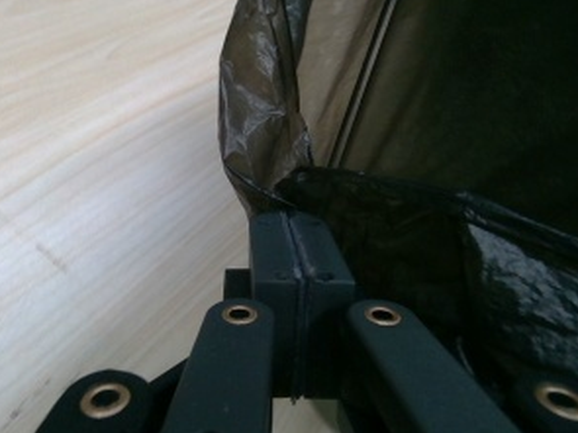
Question: farther from camera: the spot at pixel [204, 216] than the spot at pixel [83, 34]? (yes/no)
Answer: No.

Question: what depth is the spot at pixel [238, 130] at
(Unit: cm) Digits only.
Answer: 14.3

Question: Is the spot at pixel [20, 136] nearer to the point the photo was taken from than the spot at pixel [287, 322]? (yes/no)
Answer: No.

Question: What distance separates the spot at pixel [290, 302] from the camera? (Unit: cm) Digits only.
Answer: 8.2

Question: The spot at pixel [110, 108] is how far from the camera? (Unit: cm) Digits only.
Answer: 24.7

